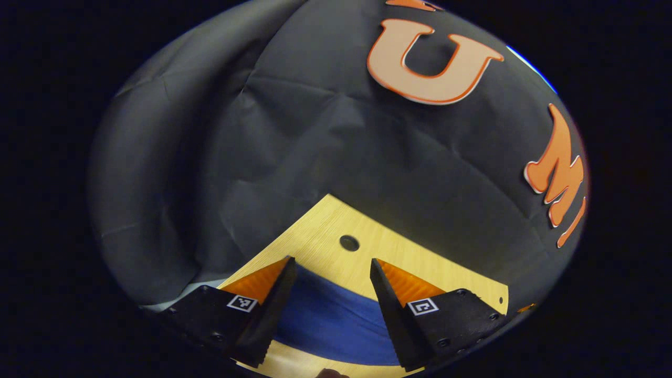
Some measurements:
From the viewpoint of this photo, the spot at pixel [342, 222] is 18.4 in away.
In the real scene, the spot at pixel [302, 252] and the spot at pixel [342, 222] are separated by 6.4 in, point to point.
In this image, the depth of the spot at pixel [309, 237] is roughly 15.5 in.
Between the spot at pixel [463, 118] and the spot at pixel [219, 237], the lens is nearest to the spot at pixel [463, 118].
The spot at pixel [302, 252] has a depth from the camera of 13.7 in.
